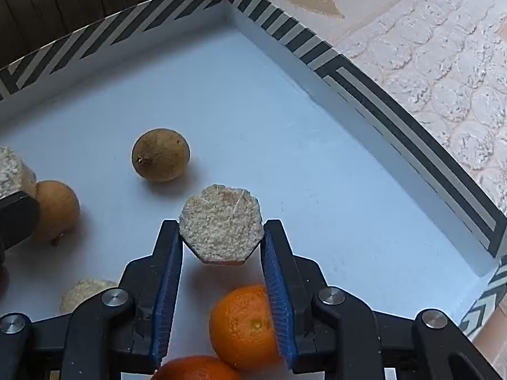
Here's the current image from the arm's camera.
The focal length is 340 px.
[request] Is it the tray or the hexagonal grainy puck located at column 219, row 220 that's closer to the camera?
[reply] the hexagonal grainy puck
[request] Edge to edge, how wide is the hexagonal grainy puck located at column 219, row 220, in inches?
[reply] approx. 1.1 inches
